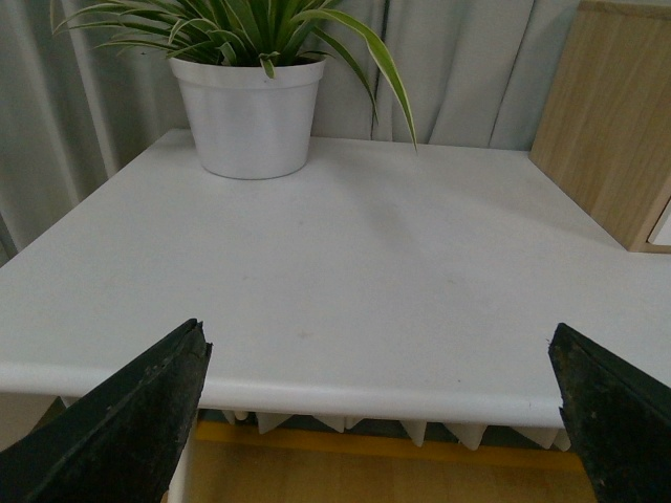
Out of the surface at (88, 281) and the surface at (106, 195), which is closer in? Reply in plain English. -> the surface at (88, 281)
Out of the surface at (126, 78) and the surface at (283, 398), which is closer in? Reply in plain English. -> the surface at (283, 398)
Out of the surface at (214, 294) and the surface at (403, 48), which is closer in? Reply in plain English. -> the surface at (214, 294)
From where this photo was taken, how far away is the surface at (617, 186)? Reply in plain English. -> Around 436 millimeters.
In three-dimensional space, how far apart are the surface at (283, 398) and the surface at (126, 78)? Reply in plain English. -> Around 548 millimeters, point to point.
